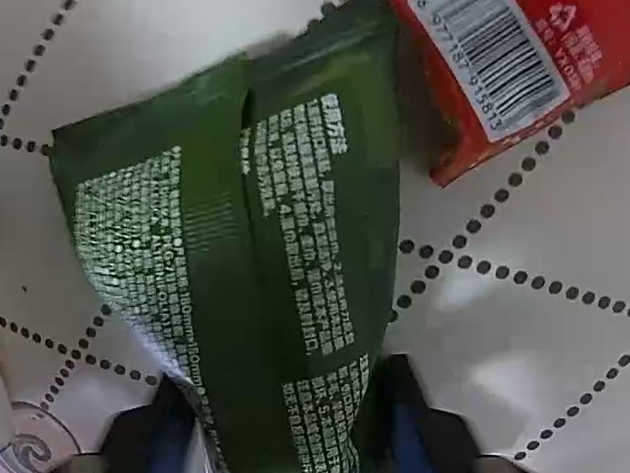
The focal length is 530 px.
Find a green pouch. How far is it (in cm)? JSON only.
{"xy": [231, 209], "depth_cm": 7.9}
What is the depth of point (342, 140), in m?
0.077
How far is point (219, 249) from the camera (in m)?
0.081
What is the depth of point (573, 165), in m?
0.099
